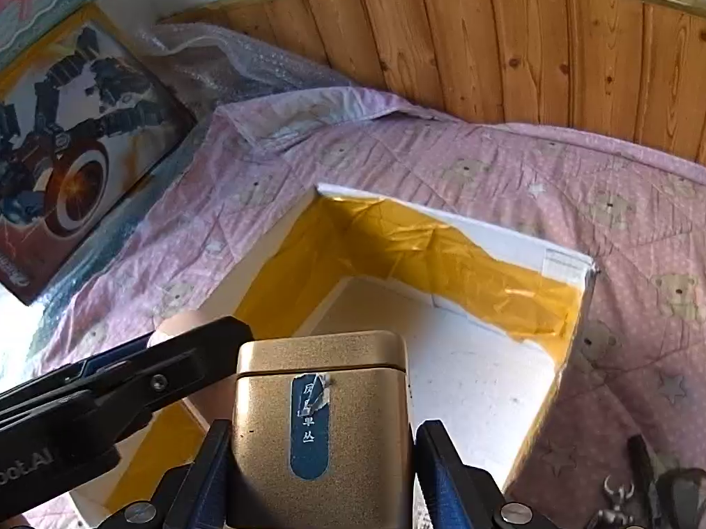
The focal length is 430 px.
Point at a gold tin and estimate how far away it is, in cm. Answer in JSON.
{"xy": [319, 421], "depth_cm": 10.2}
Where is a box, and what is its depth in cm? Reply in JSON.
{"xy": [486, 304], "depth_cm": 32.8}
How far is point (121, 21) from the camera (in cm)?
56.4
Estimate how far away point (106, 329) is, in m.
0.506
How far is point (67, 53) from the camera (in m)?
0.522
